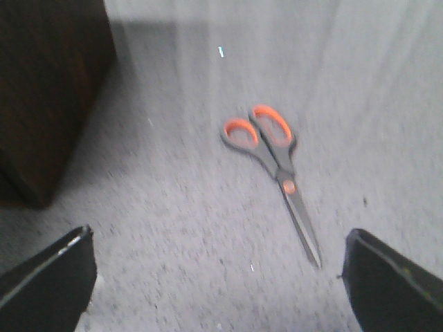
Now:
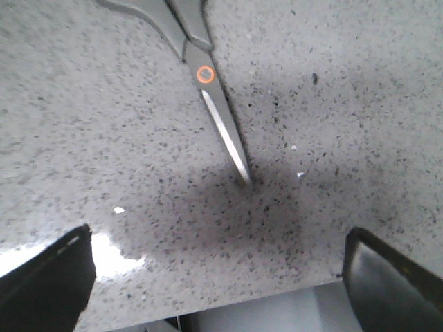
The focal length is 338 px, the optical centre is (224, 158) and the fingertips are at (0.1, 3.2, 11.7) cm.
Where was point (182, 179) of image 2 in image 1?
[268, 250]
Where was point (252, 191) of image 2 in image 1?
[319, 267]
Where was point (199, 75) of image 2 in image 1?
[285, 187]
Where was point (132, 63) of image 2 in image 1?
[243, 178]
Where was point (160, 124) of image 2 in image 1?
[256, 214]
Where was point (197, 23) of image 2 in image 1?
[285, 158]
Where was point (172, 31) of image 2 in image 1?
[268, 161]
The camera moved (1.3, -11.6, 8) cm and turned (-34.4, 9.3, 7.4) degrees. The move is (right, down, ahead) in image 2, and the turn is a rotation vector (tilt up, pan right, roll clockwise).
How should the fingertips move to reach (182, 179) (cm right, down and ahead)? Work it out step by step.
Same point in image 1: (268, 250)
Lens distortion: small
With the camera's turn undone = (268, 250) rotated by (34.4, -9.3, -7.4) degrees = (210, 38)
Shift in y = 38 - 179 = -141 px
Pixels from centre = 38 - 158 = -120 px
Depth = (focal length × move down - pixels from centre × move ahead) / shift = (338 × (-11.6) - (-120) × 8) / (-141) = (-3920.8 - (-960)) / (-141) = -2960.8 / (-141) = 21.0 cm
Right of the camera = (x - centre x) × depth / focal length = (182 - 224) × 21.0 / 338 = -2.6 cm
Down from the camera = (y - centre y) × depth / focal length = (179 - 158) × 21.0 / 338 = 1.3 cm
From the fingertips = (right, down, depth) - fingertips = (-2.6, 1.3, 21.0) - (0.1, 3.2, 11.7) = (-2.7, -1.9, 9.3) cm
Between the fingers? no
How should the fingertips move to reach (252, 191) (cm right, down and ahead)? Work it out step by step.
Same point in image 1: (319, 267)
Lens distortion: small
With the camera's turn undone = (319, 267) rotated by (34.4, -9.3, -7.4) degrees = (260, 48)
Shift in y = 48 - 191 = -143 px
Pixels from centre = 48 - 158 = -110 px
Depth = (focal length × move down - pixels from centre × move ahead) / shift = (338 × (-11.6) - (-110) × 8) / (-143) = (-3920.8 - (-880)) / (-143) = -3040.8 / (-143) = 21.3 cm
Right of the camera = (x - centre x) × depth / focal length = (252 - 224) × 21.3 / 338 = 1.8 cm
Down from the camera = (y - centre y) × depth / focal length = (191 - 158) × 21.3 / 338 = 2.1 cm
From the fingertips = (right, down, depth) - fingertips = (1.8, 2.1, 21.3) - (0.1, 3.2, 11.7) = (1.7, -1.1, 9.6) cm
Between the fingers? no
